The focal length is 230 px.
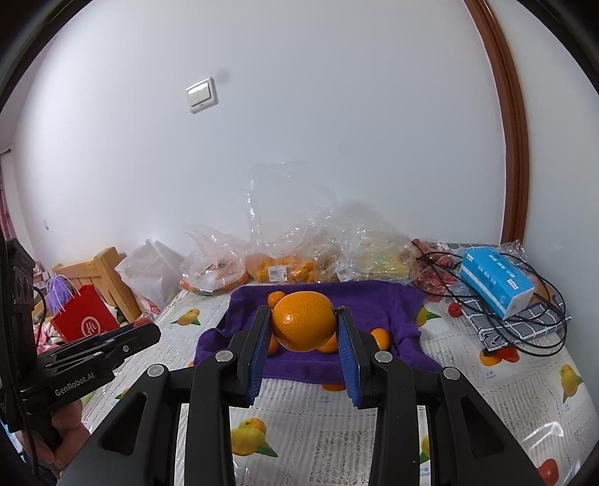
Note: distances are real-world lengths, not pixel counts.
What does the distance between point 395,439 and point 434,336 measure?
34.6 cm

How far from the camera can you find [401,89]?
1.309 feet

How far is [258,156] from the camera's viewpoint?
0.537 metres

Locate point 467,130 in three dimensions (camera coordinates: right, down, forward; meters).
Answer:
(0.405, -0.307, 0.403)

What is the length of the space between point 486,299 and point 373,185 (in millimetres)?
362

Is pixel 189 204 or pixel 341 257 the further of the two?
pixel 189 204

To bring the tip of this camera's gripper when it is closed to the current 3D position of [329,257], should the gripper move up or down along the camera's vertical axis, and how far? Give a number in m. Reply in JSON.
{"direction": "up", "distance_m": 0.030}

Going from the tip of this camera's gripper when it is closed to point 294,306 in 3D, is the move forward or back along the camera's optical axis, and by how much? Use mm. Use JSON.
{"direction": "back", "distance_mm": 20}

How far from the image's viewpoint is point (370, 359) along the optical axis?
77 mm

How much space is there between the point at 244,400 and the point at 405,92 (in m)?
0.600

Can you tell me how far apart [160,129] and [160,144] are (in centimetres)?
4.7

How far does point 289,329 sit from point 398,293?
0.342m

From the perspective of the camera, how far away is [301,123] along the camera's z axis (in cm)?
48.4

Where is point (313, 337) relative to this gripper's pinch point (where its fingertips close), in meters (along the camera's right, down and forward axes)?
(0.003, 0.003, -0.025)

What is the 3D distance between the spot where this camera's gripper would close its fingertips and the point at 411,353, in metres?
0.213

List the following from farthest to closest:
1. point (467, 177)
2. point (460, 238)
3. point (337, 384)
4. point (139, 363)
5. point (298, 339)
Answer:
point (460, 238) → point (467, 177) → point (139, 363) → point (337, 384) → point (298, 339)

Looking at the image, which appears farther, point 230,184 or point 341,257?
point 230,184

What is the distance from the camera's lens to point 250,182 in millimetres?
423

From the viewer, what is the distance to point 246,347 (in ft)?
0.272

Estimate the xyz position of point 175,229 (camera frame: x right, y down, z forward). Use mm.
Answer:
(-434, -84, 685)

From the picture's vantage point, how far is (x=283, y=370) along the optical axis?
298 millimetres

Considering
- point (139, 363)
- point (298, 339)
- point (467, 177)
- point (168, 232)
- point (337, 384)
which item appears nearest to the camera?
point (298, 339)

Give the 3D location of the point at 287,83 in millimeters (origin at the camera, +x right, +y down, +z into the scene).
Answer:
(-41, -408, 439)

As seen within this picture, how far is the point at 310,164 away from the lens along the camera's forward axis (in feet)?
1.432

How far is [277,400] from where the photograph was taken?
274mm

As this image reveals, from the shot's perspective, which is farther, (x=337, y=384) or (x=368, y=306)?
(x=368, y=306)

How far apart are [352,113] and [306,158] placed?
0.513 feet
